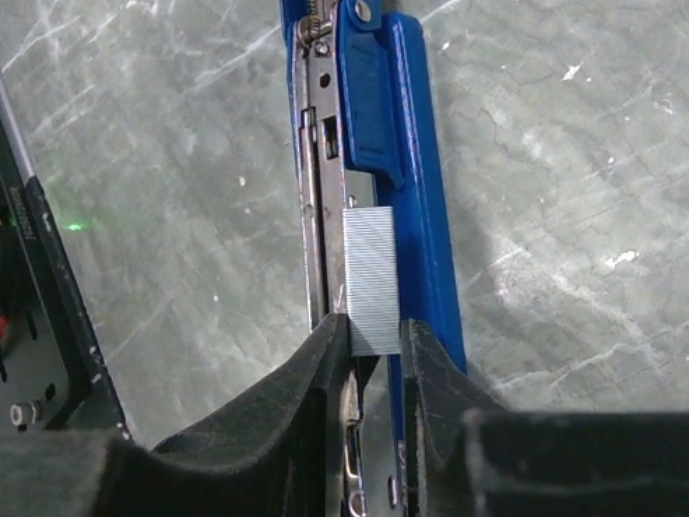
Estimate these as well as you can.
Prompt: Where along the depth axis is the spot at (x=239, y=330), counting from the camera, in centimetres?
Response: 22.1 cm.

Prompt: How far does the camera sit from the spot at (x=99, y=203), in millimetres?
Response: Roughly 283 mm.

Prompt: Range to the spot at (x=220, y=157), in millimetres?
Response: Around 229 mm.

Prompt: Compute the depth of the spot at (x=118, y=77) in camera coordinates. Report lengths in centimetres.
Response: Estimated at 27.5 cm.

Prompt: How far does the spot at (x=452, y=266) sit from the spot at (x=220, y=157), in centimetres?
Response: Close to 10.7 cm.

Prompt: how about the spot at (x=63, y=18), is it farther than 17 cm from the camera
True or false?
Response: True

